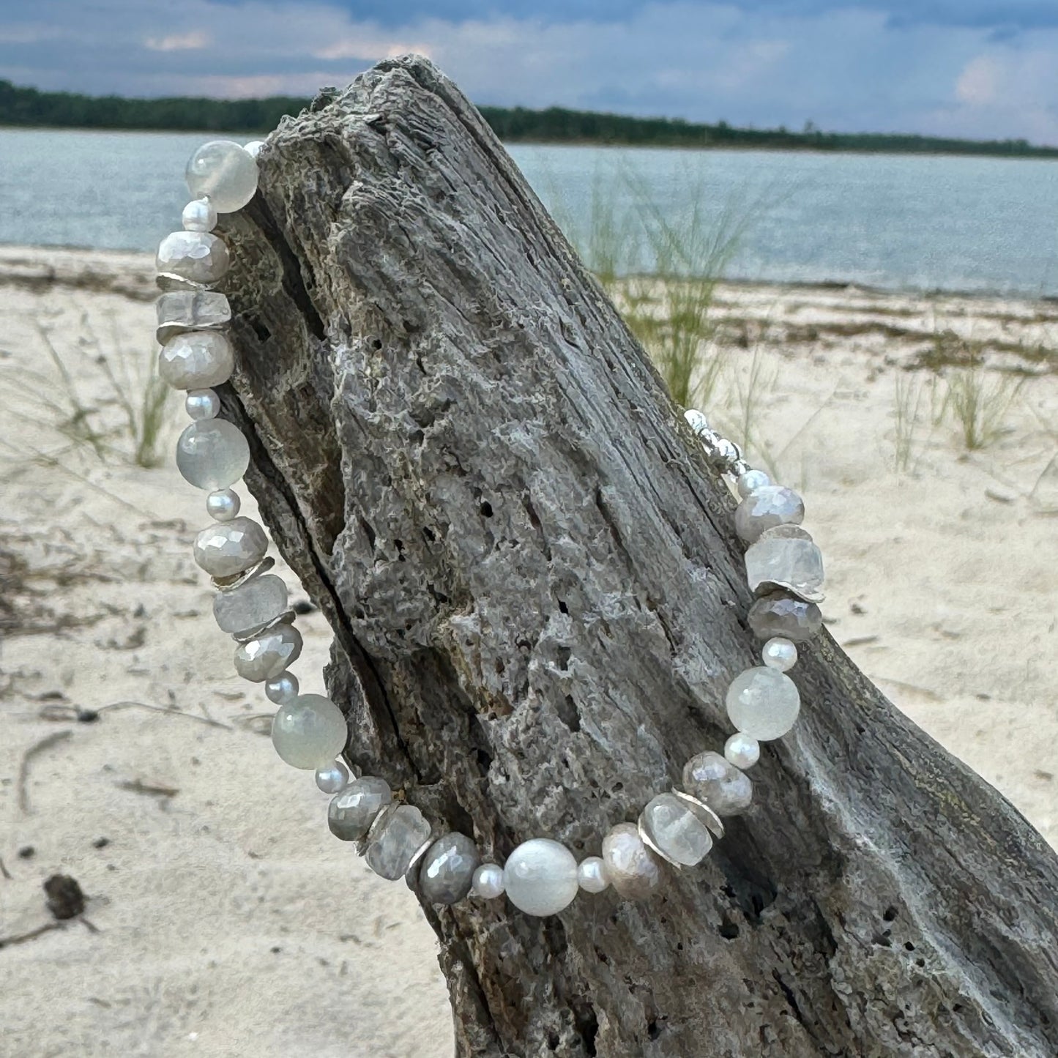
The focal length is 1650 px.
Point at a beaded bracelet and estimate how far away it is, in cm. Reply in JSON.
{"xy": [322, 717], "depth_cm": 19.1}
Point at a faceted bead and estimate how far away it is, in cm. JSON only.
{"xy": [784, 618], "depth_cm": 17.8}
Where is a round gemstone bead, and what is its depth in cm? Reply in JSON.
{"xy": [541, 877], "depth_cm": 17.1}
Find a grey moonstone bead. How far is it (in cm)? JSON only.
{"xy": [449, 869], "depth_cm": 17.8}
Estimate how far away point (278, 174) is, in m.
0.178
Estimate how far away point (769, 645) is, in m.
0.180
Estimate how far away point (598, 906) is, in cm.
17.7
